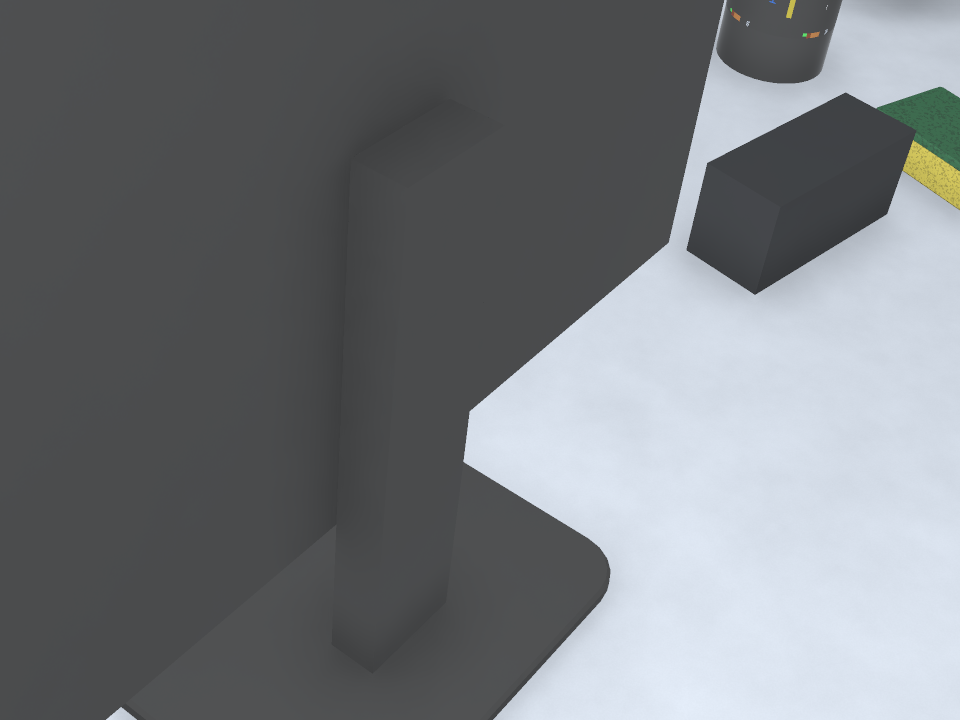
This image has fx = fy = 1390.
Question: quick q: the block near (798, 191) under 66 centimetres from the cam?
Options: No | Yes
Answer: No

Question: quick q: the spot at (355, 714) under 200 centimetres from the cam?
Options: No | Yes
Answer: Yes

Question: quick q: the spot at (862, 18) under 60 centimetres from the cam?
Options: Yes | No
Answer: No

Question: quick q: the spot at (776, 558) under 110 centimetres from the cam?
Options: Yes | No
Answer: Yes

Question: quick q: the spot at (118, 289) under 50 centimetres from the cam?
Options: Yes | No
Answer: Yes

